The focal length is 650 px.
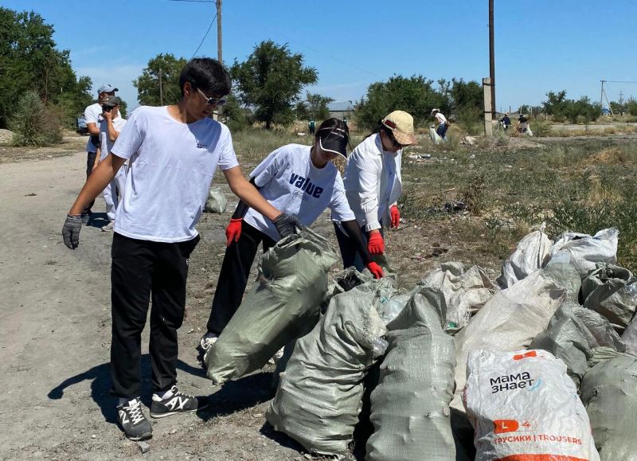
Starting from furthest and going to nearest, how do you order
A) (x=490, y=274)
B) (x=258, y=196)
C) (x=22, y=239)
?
1. (x=22, y=239)
2. (x=490, y=274)
3. (x=258, y=196)

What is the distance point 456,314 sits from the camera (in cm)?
339

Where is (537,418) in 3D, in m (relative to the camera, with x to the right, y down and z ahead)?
(0.75, 0.65, 2.22)

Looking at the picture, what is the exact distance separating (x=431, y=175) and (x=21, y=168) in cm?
938

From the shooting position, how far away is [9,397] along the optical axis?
11.2 feet

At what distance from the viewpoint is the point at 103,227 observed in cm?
764

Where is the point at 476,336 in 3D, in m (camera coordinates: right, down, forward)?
(0.76, 0.51, 3.10)

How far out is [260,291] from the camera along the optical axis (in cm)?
318

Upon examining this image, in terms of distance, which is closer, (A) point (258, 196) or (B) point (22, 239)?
(A) point (258, 196)

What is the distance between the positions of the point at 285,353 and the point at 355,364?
57 cm

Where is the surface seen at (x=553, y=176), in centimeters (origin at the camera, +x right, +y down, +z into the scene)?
(396, -91, 1089)

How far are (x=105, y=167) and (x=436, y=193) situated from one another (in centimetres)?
702

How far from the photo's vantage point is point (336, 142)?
138 inches

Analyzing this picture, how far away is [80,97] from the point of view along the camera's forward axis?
56.7 metres

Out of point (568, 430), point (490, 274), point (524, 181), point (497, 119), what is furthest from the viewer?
point (497, 119)

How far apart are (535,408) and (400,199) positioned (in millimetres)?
6463

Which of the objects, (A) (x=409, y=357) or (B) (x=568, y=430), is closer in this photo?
(B) (x=568, y=430)

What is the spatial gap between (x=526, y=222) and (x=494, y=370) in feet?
15.8

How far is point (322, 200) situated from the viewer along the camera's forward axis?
12.4 ft

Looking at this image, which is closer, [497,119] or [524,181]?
[524,181]

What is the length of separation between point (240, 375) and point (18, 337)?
206cm

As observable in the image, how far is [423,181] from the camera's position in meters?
11.5

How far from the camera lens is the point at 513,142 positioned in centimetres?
2056
